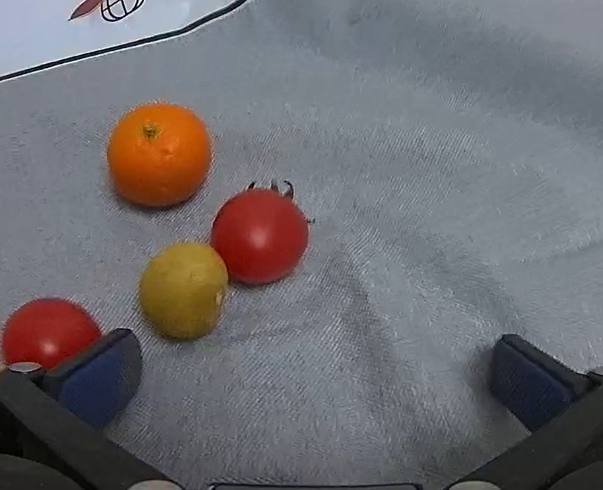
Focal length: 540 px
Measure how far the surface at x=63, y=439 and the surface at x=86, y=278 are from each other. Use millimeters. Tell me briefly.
Around 109 mm, point to point.
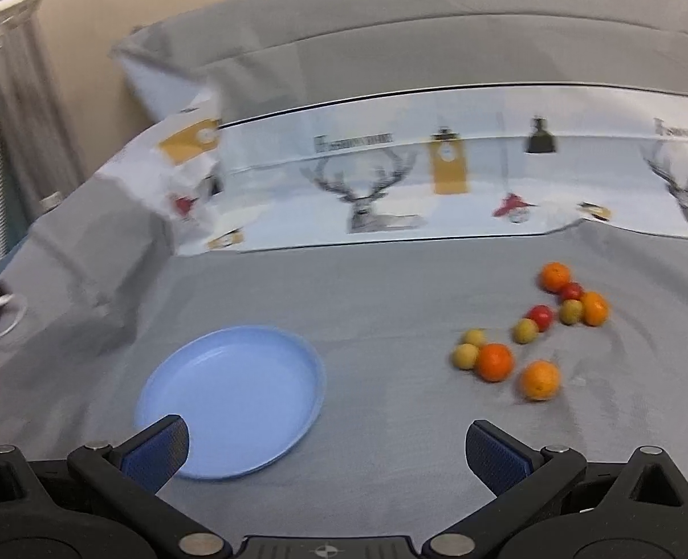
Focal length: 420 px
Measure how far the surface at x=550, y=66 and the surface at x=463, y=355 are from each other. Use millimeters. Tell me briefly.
Around 516 mm, point to point.
